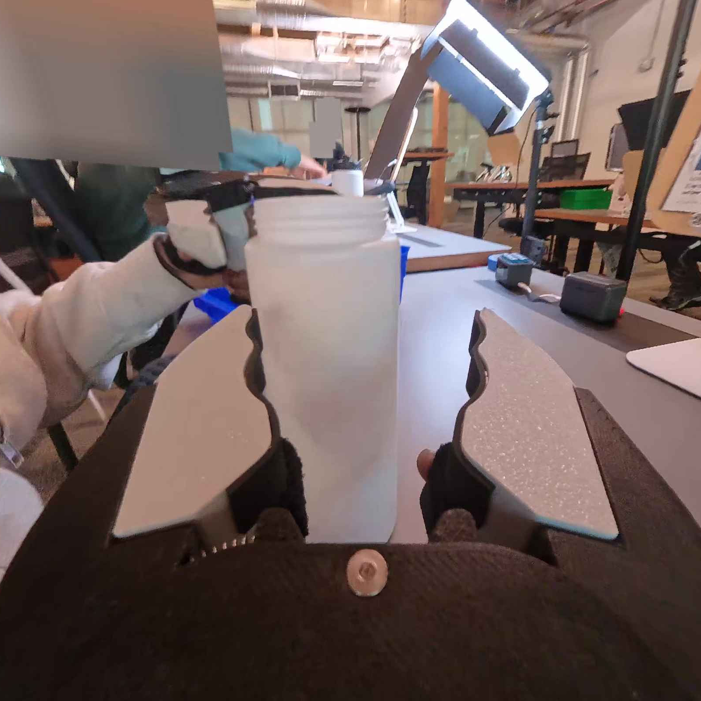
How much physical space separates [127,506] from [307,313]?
0.313 ft

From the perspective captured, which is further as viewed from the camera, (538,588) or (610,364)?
(610,364)

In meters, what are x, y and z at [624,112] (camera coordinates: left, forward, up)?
(-1.229, 1.459, 1.066)

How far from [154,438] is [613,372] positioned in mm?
459

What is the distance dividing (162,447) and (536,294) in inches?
27.32

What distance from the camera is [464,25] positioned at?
0.69 metres

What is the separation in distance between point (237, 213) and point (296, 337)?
19.3 cm

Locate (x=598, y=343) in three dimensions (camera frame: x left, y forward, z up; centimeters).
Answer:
(-32.8, 45.0, 1.1)

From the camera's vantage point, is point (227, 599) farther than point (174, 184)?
No

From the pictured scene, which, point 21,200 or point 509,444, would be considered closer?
point 509,444

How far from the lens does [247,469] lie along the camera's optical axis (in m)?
0.07

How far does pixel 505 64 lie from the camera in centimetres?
70.8

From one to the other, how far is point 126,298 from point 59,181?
34.16 inches

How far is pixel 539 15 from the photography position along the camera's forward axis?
390.3 cm

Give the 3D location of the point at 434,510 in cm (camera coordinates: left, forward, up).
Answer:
(-5.6, 23.6, -10.4)

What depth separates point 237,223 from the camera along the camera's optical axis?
0.967ft

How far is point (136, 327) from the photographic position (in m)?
0.35

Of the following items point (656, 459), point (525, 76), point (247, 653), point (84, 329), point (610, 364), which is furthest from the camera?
point (525, 76)

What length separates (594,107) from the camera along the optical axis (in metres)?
4.47

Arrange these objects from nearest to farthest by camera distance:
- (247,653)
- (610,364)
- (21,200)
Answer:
(247,653) → (610,364) → (21,200)

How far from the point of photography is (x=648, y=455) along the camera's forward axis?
0.907 ft

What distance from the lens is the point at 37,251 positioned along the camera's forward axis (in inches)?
86.97
